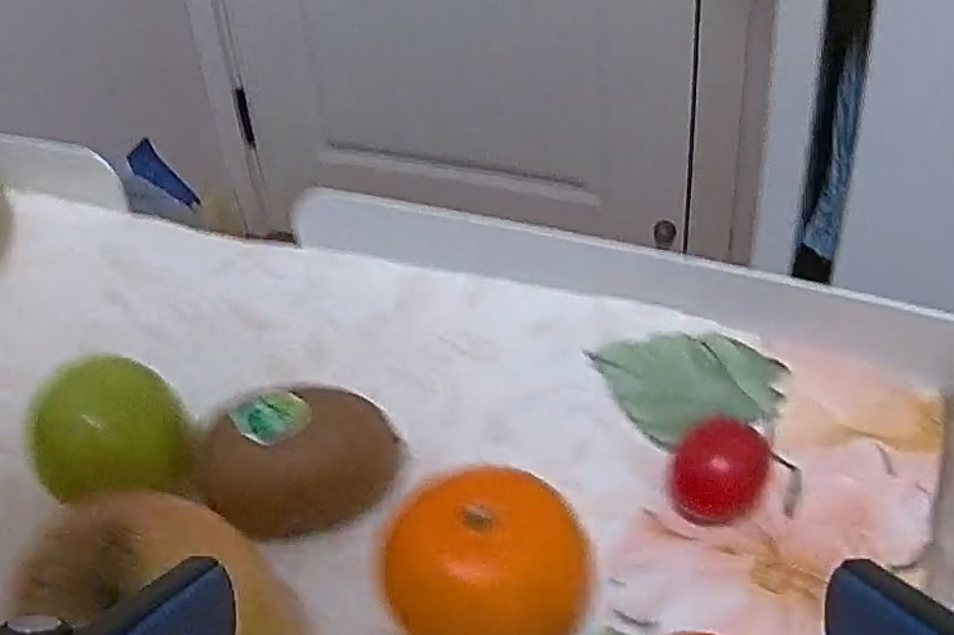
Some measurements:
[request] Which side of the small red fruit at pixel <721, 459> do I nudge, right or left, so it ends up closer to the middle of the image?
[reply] Right
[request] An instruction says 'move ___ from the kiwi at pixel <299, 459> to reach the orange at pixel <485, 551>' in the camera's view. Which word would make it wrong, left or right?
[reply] Left
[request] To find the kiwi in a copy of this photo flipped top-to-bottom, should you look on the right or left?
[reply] Left
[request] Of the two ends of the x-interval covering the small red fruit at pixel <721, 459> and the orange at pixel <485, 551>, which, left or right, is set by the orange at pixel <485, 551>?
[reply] Left
